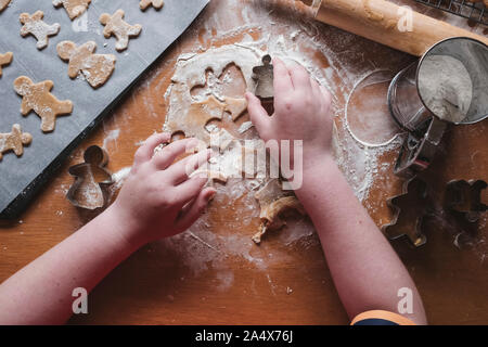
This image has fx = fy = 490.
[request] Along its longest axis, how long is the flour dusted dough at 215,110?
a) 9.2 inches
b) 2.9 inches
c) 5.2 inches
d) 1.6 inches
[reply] a) 9.2 inches
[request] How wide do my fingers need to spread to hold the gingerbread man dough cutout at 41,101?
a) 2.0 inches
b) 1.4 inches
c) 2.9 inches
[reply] a) 2.0 inches
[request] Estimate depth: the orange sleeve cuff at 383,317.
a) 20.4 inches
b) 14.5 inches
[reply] a) 20.4 inches
